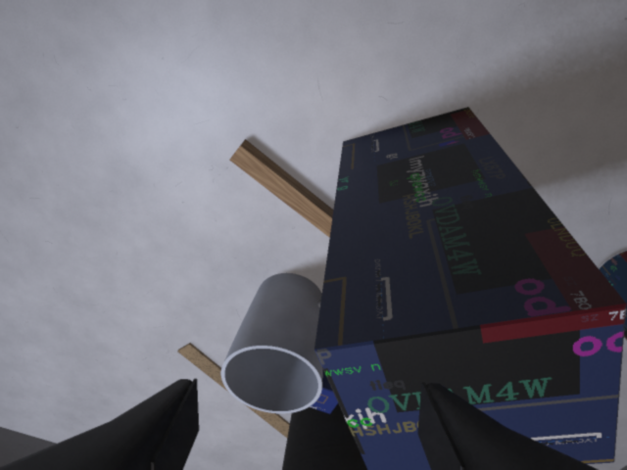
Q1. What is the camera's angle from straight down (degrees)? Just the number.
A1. 33

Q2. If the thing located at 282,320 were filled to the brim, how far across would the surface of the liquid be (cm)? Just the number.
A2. 7.5

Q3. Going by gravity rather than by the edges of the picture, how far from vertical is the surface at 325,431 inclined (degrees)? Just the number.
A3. 0

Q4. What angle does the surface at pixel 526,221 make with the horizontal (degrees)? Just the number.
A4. 90

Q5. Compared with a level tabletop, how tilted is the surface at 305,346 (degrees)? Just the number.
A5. 87

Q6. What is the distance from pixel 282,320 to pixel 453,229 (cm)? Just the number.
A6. 19.1

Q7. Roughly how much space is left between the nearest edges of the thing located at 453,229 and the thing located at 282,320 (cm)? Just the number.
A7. 5.5

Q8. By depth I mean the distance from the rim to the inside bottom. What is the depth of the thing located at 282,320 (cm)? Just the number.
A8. 9.7

